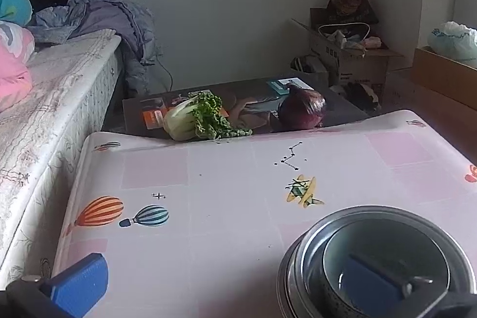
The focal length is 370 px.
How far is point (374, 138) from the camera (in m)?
0.60
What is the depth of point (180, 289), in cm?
35.9
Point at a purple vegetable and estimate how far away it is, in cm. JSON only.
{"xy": [301, 110], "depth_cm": 70.6}
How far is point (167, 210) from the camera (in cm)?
46.6
